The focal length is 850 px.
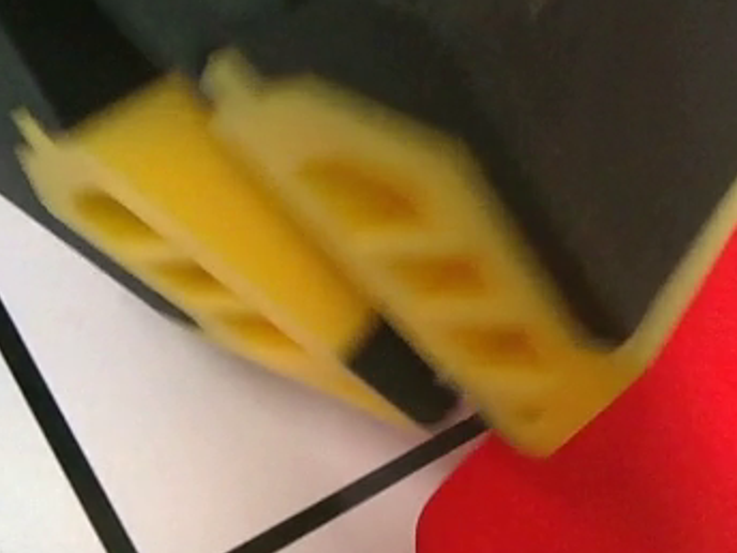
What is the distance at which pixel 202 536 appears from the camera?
131 mm

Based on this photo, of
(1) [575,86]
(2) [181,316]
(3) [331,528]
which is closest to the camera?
(1) [575,86]

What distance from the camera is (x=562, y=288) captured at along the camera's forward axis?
0.066m

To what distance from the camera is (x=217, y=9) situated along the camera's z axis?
0.178ft

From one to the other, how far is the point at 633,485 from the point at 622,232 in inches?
3.76

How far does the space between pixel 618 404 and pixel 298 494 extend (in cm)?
6.3

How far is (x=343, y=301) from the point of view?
0.329 feet

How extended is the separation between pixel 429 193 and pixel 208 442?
0.090 meters

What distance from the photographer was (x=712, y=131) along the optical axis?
0.077 metres

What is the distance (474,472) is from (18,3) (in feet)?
0.346

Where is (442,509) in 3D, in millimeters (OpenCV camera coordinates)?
(13, 41, 145)

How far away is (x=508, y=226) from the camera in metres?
0.061

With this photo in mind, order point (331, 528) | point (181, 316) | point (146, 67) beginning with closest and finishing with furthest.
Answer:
point (146, 67), point (181, 316), point (331, 528)

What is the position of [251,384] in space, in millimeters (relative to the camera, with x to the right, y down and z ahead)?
(-20, 19, 148)

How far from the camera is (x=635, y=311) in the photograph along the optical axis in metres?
0.068

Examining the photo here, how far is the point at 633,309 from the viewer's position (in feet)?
0.223

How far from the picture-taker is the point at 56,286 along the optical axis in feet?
0.482

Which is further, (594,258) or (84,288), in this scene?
(84,288)

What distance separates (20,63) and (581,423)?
64 mm

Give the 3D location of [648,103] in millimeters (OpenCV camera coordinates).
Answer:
(22, -13, 67)

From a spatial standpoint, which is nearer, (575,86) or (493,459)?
(575,86)

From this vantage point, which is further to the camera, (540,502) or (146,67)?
(540,502)
